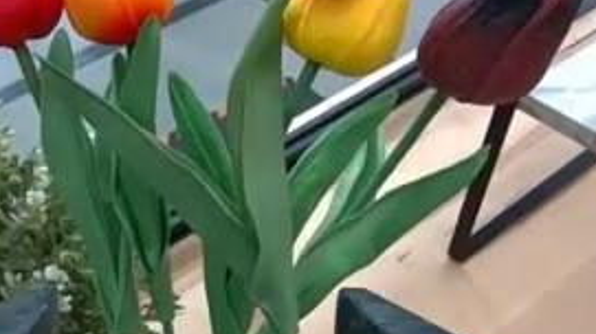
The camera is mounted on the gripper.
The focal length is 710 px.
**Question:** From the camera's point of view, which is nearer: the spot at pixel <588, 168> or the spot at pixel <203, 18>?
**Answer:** The spot at pixel <588, 168>

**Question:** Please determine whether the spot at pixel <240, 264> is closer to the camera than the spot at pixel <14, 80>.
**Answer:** Yep

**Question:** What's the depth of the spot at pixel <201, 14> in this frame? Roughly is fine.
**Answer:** 2.22 m

